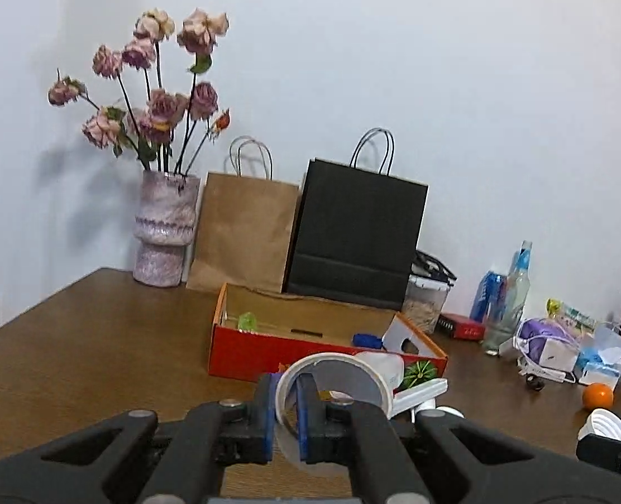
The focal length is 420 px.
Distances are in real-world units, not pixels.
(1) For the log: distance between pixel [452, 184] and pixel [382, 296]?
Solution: About 13.3 inches.
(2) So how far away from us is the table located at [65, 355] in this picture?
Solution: About 17.7 inches.
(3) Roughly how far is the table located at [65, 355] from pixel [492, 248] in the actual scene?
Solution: About 38.0 inches.
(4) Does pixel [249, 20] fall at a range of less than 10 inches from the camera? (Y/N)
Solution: N.
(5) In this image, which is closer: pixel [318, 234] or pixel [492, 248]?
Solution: Pixel [318, 234].
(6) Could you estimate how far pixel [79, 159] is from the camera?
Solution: About 34.7 inches.
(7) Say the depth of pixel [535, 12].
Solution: About 35.8 inches.
